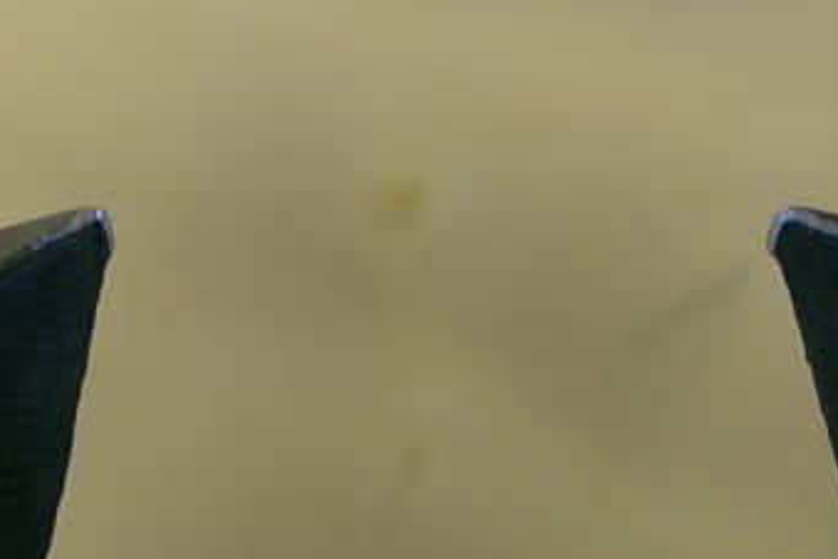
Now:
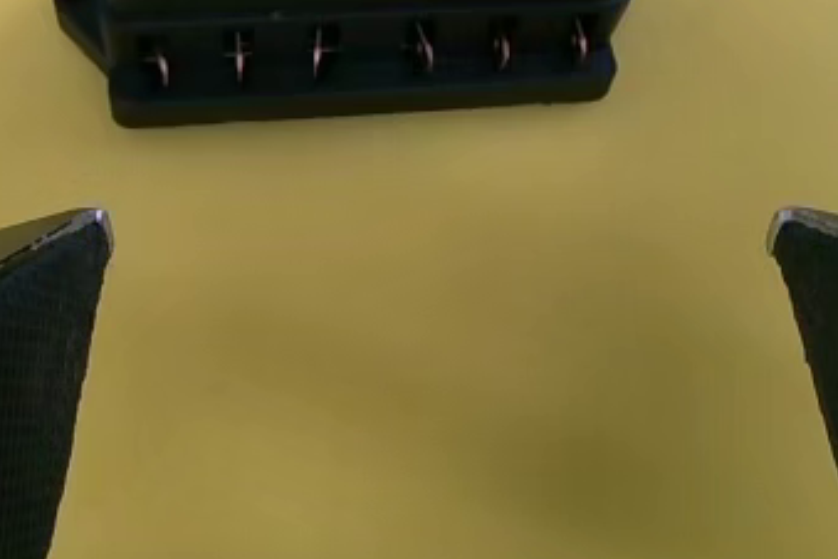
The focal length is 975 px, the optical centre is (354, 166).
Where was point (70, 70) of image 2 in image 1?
out of view
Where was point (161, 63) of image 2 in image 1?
out of view
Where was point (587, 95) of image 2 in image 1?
out of view
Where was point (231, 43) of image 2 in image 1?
out of view
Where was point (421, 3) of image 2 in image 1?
out of view
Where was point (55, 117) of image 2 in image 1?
out of view
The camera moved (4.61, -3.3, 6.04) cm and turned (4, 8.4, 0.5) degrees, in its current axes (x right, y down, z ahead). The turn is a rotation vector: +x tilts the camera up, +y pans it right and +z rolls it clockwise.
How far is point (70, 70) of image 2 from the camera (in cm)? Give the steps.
In image 1: out of view, so can't triangulate
Estimated depth ≈ 18.6 cm
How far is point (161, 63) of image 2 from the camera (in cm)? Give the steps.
In image 1: out of view, so can't triangulate
Estimated depth ≈ 16.5 cm
